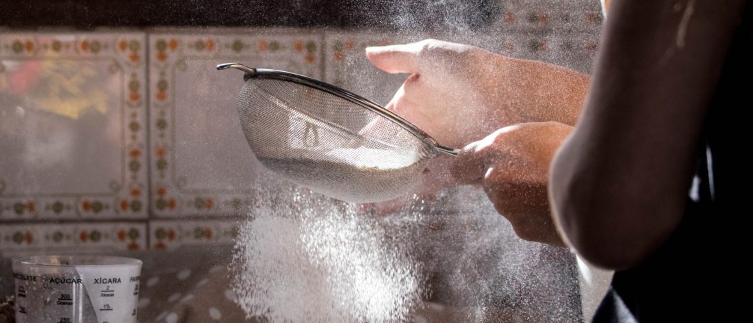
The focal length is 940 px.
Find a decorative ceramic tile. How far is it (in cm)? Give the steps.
Location: (211, 115)
Edge pixels: (170, 216), (247, 29)
Size in the image = √((247 − 170)² + (216 − 29)²) = 202 px
True size ≈ 20.0 cm
Depth = focal length × true size / size in the image = 940 × 20.0 / 202 = 93.1 cm
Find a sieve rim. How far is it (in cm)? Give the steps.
Location: (343, 95)
Edge pixels: (219, 66), (456, 153)
Size in the image = √((456 − 219)² + (153 − 66)²) = 252 px
True size ≈ 21.2 cm
Depth = focal length × true size / size in the image = 940 × 21.2 / 252 = 79.1 cm
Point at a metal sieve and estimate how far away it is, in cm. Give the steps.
Location: (330, 137)
Edge pixels: (217, 68), (420, 174)
Size in the image = √((420 − 217)² + (174 − 68)²) = 229 px
True size ≈ 19.7 cm
Depth = focal length × true size / size in the image = 940 × 19.7 / 229 = 80.9 cm
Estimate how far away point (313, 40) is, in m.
0.922
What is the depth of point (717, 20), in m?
0.457
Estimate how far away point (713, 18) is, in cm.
45.6
